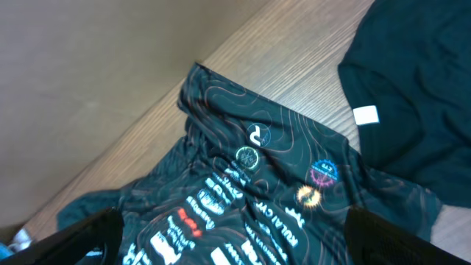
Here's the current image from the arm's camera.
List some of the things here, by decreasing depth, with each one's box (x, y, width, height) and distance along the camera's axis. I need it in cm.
black printed t-shirt: [58, 64, 383, 201], 42.8 cm
dark green cloth: [339, 0, 132, 207], 35.9 cm

